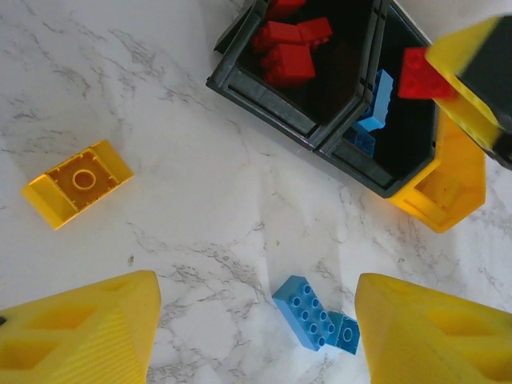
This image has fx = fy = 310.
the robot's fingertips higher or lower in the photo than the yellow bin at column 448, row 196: lower
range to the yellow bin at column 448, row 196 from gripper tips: 0.386 m
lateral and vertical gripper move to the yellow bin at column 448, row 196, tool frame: right 0.239 m; down 0.127 m
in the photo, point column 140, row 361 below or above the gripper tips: below
